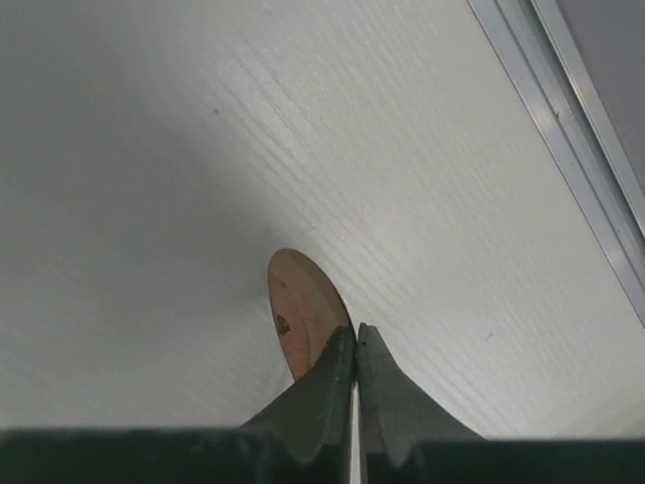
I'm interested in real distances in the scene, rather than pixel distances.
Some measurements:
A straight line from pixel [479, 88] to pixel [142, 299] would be 12 centimetres long.
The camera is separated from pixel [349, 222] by 17 centimetres.
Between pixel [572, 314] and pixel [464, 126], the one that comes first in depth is pixel [464, 126].
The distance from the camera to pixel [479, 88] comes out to 17 centimetres.
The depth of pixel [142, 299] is 16 centimetres.
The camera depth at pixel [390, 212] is 17 centimetres.
